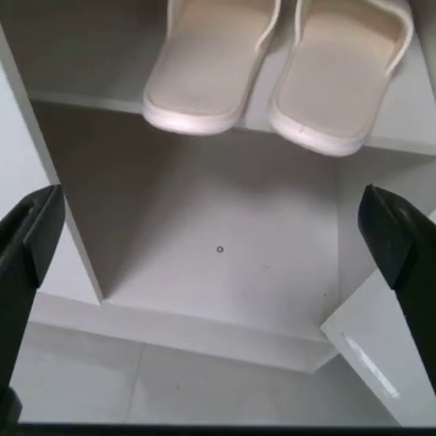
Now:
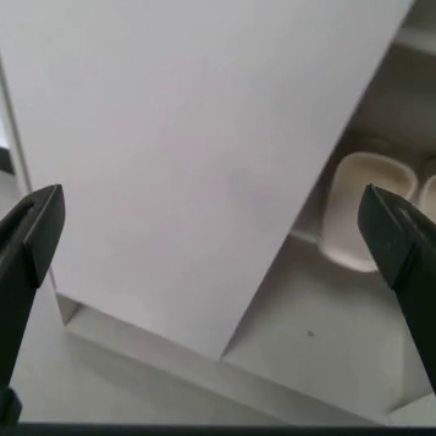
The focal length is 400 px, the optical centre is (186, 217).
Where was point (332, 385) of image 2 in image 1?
[251, 305]
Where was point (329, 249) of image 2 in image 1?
[155, 115]
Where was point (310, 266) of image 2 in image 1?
[216, 169]
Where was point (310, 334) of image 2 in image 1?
[220, 249]
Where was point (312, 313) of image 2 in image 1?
[220, 224]
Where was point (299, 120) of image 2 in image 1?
out of view
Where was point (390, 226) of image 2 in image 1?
on the gripper
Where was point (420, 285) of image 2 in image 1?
on the gripper
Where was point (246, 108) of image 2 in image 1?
out of view
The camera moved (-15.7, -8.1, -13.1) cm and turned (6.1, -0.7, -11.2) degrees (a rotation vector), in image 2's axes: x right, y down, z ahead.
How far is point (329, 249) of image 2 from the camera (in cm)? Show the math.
Same point in image 1: (155, 115)
Lens distortion: small
With the camera's turn undone = (155, 115) rotated by (-6.1, 0.7, 11.2) degrees = (176, 156)
Shift in x = 176 - 329 = -153 px
Pixels from centre = 176 - 186 = -10 px
Depth = (focal length * move right - pixels from centre * move ahead) / shift = (400 * (-15.7) - (-10) * (-13.1)) / (-153) = (-6280 - 131) / (-153) = -6411 / (-153) = 41.9 cm
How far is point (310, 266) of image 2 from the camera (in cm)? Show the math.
Same point in image 1: (216, 169)
Lens distortion: small
With the camera's turn undone = (216, 169) rotated by (-6.1, 0.7, 11.2) degrees = (225, 219)
Shift in x = 225 - 310 = -85 px
Pixels from centre = 225 - 186 = 39 px
Depth = (focal length * move right - pixels from centre * move ahead) / shift = (400 * (-15.7) - 39 * (-13.1)) / (-85) = (-6280 - (-510.9)) / (-85) = -5769.1 / (-85) = 67.9 cm
